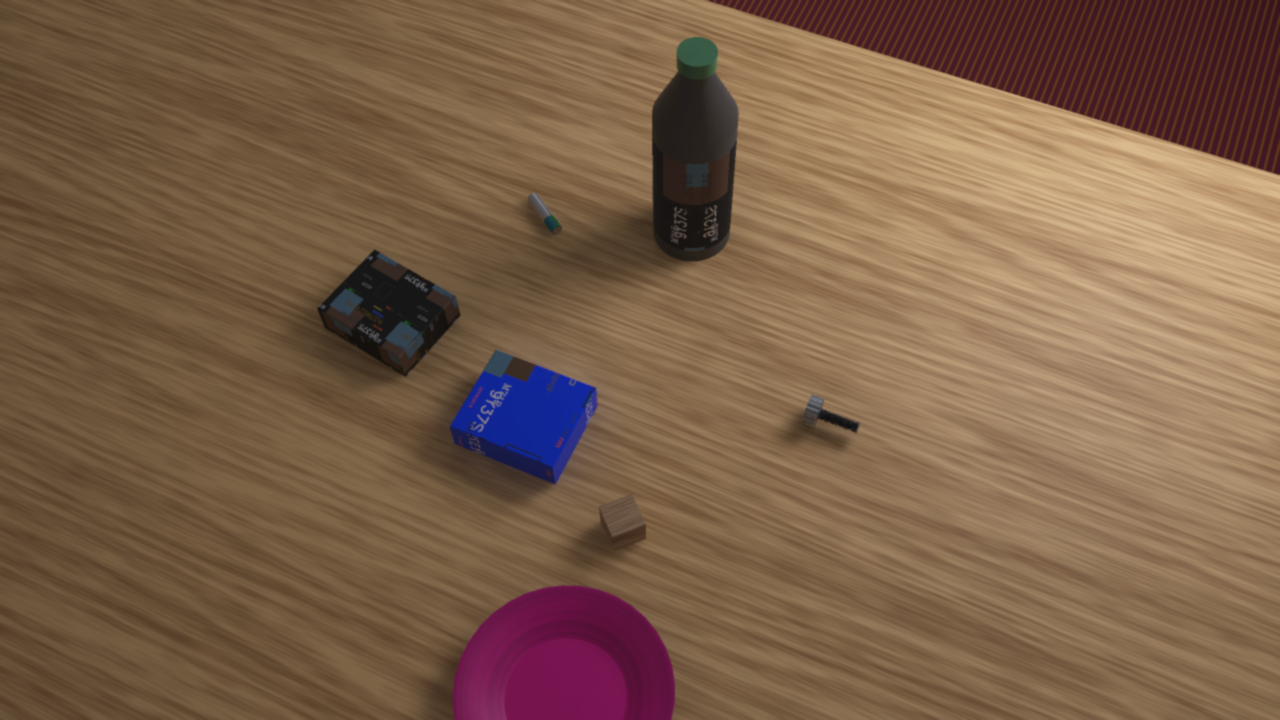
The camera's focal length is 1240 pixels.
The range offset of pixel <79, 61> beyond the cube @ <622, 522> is 29.3 cm.
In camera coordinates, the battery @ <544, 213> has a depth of 107.3 cm.
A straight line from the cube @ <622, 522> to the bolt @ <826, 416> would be 18.2 cm long.
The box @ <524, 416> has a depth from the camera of 94.5 cm.
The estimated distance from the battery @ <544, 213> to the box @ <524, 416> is 21.3 cm.
